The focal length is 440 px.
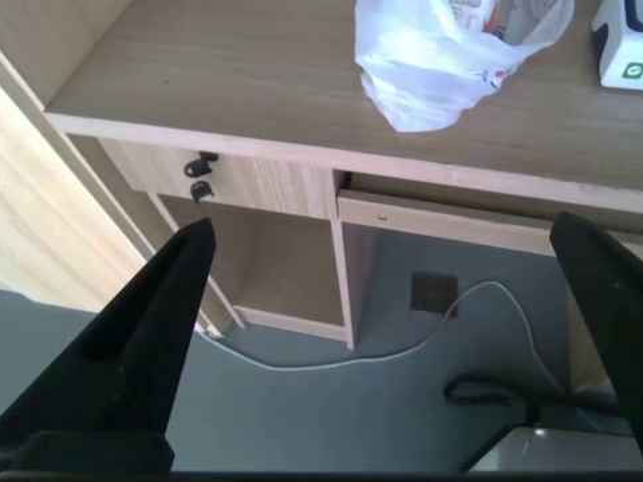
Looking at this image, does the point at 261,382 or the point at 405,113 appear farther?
the point at 261,382

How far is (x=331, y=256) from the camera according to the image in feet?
3.496

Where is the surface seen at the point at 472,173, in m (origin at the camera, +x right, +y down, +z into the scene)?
(0.149, -0.067, 0.424)

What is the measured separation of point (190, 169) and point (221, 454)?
72.9 centimetres

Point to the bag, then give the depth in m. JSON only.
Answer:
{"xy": [434, 67], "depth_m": 0.382}

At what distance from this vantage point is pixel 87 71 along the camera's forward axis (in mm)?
538

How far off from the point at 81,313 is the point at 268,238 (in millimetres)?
564

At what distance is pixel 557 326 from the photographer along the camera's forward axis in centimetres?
105.1

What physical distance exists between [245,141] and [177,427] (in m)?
0.814

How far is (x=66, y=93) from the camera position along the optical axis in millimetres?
521

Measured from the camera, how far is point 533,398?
97.2 cm

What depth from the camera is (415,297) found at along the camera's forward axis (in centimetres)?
112.2

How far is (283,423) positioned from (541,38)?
2.948ft

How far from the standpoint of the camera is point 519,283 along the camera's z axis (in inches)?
43.97

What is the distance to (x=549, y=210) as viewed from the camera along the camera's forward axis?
50.2cm

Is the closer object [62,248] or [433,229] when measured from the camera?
[433,229]

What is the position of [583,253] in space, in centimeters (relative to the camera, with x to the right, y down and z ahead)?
(6.7, 0.3, 10.7)

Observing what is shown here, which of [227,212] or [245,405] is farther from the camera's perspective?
[245,405]
